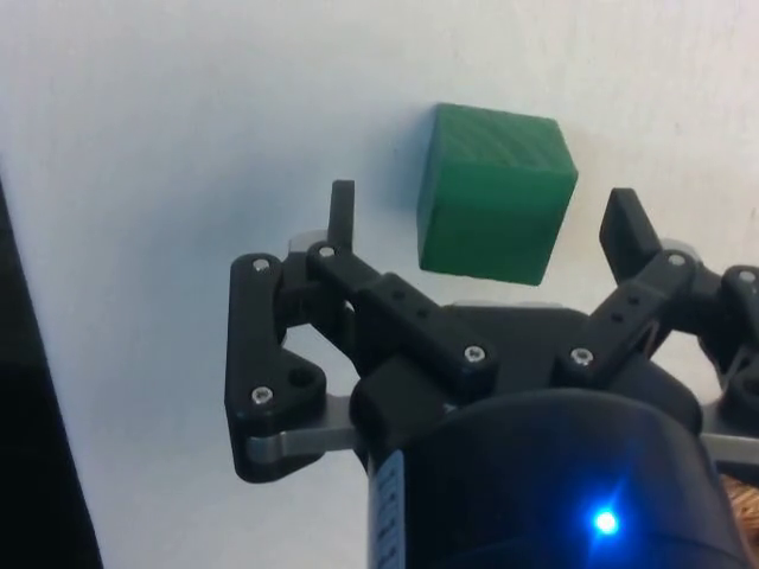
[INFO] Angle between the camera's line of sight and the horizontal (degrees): 55
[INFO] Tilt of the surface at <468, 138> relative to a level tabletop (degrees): 89
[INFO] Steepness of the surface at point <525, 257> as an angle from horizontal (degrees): 1
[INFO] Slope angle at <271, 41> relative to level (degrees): 0
